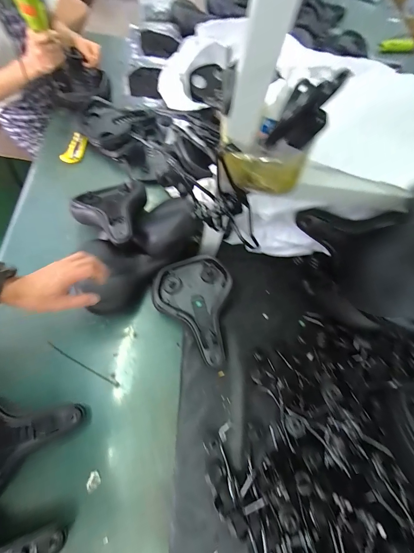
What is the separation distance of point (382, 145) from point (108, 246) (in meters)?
0.60

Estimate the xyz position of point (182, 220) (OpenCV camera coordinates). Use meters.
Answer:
(-0.055, -0.127, 0.595)

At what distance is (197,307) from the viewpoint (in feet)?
1.93

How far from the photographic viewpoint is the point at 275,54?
278mm

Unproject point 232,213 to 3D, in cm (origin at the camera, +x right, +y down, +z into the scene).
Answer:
(4.7, -11.6, 48.2)

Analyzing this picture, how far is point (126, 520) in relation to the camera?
1.551 feet

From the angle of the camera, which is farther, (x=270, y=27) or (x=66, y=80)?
(x=66, y=80)

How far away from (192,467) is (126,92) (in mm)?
1088

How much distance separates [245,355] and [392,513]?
1.084ft

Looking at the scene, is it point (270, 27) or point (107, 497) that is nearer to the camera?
point (270, 27)

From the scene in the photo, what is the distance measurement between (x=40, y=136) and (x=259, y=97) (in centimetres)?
90.6

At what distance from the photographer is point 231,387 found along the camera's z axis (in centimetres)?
57.1

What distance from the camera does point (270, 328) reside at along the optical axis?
2.084 feet

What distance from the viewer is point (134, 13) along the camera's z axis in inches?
40.28

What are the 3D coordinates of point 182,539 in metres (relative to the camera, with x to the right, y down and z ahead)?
(-0.044, 0.460, 0.456)

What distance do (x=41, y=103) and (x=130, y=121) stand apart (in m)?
0.30

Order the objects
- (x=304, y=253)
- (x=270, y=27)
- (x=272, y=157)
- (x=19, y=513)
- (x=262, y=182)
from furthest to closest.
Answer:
(x=304, y=253) → (x=19, y=513) → (x=262, y=182) → (x=272, y=157) → (x=270, y=27)

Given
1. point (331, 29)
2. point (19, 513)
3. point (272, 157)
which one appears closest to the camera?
point (272, 157)

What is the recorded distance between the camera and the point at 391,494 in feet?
1.27

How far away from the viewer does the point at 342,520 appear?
1.334 ft

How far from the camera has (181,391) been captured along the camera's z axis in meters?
0.56

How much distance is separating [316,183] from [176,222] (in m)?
0.30

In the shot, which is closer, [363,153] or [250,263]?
[363,153]
